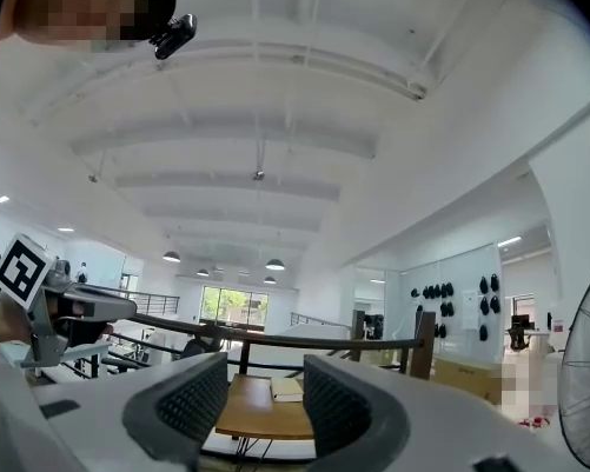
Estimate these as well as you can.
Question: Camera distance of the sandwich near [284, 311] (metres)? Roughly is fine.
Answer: Not in this picture.

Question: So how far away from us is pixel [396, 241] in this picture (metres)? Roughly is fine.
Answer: 2.2

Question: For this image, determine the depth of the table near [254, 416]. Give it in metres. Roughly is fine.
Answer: 0.5

